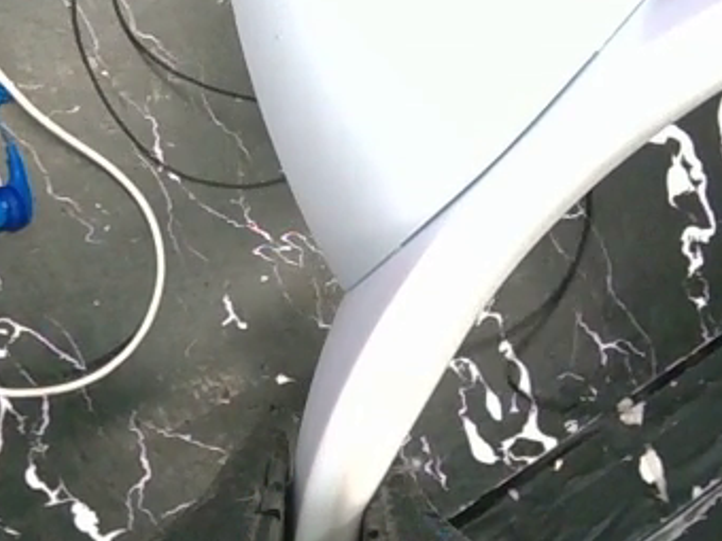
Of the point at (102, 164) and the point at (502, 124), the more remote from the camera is the point at (102, 164).
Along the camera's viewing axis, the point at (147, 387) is 36.7 cm out.
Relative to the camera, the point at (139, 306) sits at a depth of 36.5 cm.
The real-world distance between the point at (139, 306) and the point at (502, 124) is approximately 28.5 cm.
